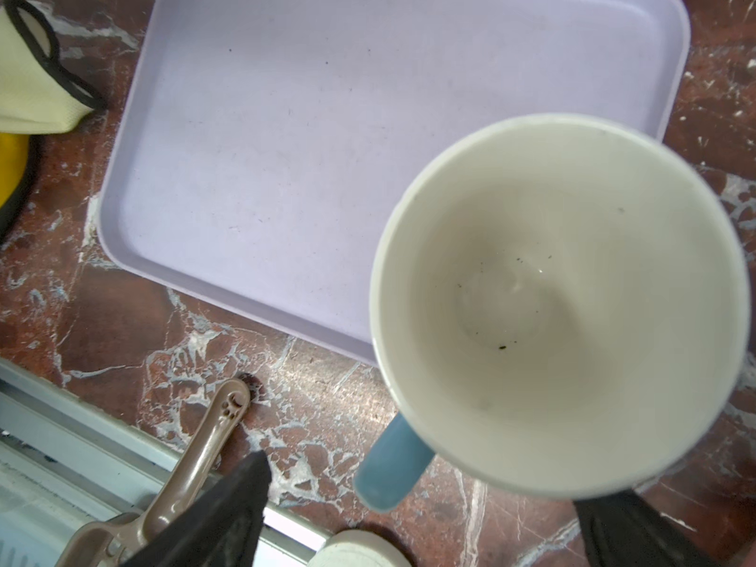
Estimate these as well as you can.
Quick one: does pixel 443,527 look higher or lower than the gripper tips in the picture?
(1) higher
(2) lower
2
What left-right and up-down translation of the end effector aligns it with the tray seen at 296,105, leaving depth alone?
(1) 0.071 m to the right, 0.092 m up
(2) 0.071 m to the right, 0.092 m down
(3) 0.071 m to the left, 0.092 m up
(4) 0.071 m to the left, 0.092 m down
3
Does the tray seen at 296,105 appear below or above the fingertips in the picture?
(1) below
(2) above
2
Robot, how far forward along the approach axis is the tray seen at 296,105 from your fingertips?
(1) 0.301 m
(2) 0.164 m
2
